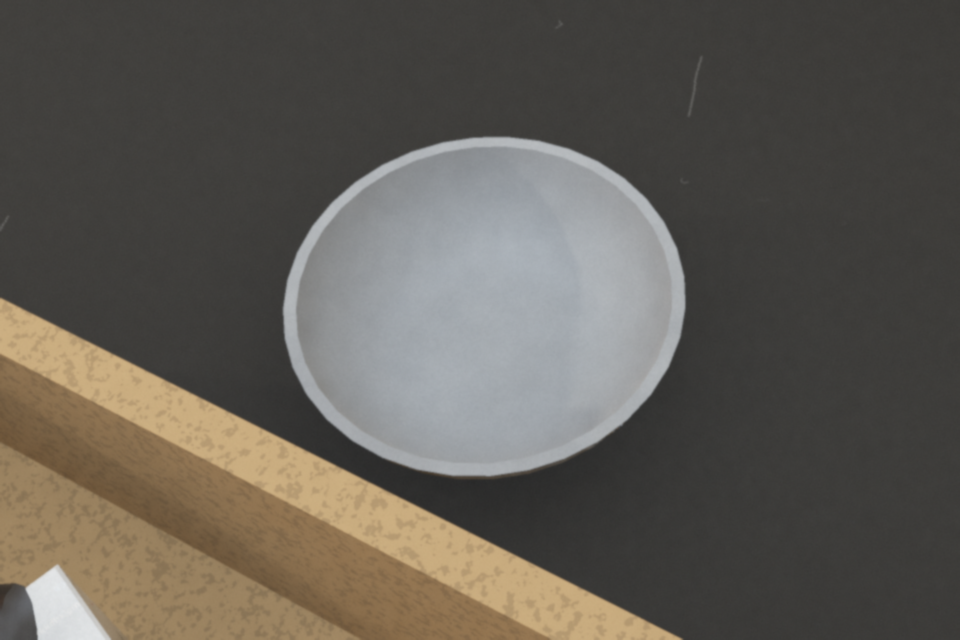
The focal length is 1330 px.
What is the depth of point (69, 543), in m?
0.316
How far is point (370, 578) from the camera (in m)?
0.250
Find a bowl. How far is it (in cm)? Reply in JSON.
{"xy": [484, 307], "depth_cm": 34.0}
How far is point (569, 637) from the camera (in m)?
0.220
